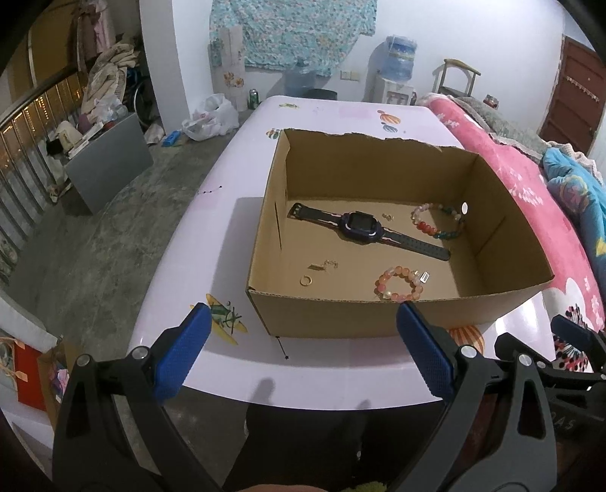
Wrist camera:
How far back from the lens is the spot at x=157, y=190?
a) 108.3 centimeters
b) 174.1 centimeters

a) 108.3 centimeters

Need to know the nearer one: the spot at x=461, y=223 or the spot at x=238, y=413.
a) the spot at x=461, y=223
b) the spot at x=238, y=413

a) the spot at x=461, y=223

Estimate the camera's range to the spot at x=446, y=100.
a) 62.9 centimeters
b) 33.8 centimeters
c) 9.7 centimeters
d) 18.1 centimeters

a) 62.9 centimeters

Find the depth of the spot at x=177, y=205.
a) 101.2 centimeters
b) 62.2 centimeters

a) 101.2 centimeters

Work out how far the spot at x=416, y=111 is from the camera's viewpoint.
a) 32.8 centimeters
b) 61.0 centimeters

b) 61.0 centimeters

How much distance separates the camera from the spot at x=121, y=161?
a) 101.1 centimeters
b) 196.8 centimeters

a) 101.1 centimeters

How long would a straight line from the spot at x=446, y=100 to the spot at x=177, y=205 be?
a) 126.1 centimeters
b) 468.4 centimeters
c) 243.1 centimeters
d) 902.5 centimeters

a) 126.1 centimeters

